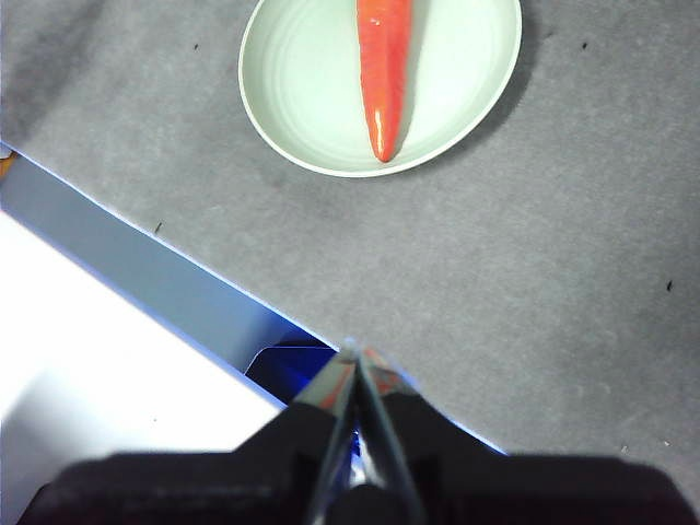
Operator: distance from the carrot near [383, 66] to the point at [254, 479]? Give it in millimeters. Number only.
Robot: 326
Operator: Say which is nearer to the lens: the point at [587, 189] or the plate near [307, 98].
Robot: point at [587, 189]
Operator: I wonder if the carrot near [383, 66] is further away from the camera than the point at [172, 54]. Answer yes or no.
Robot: no
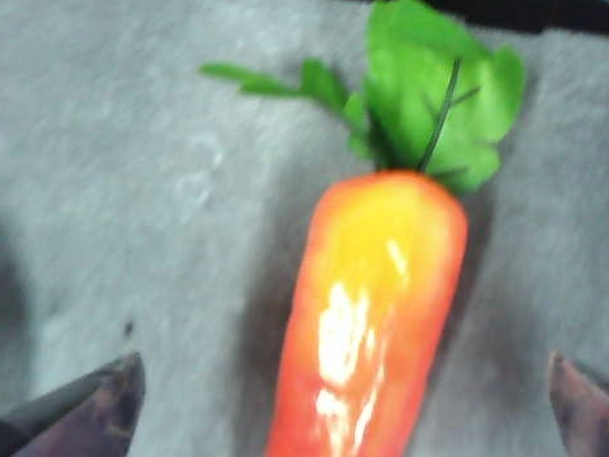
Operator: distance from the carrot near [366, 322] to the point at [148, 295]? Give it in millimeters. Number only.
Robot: 78
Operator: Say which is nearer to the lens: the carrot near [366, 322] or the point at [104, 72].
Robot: carrot near [366, 322]
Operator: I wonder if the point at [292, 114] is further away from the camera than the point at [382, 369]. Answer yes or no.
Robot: yes
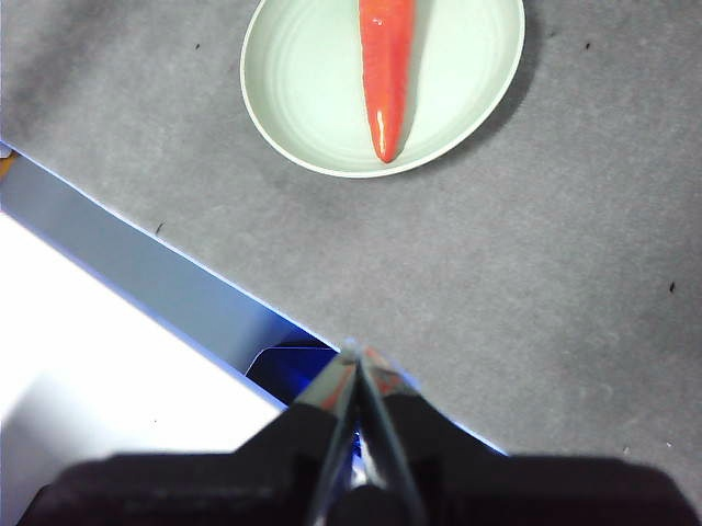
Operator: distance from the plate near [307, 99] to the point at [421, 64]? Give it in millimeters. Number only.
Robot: 87
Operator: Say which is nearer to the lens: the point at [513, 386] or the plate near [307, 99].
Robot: point at [513, 386]
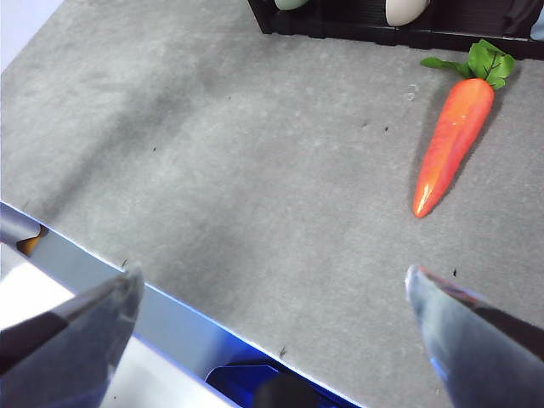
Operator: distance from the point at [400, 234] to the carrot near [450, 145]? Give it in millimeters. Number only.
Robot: 90
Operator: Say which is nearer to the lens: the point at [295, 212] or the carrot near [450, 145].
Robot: carrot near [450, 145]
